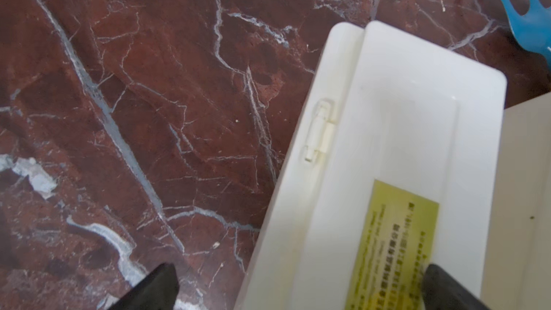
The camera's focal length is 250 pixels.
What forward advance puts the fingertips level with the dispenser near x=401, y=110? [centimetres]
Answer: 4.0 centimetres
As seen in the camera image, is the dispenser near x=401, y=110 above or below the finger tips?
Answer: above
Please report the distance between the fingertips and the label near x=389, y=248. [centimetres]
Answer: 3.7 centimetres
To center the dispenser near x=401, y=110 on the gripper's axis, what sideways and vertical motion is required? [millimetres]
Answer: right 46 millimetres, then up 48 millimetres
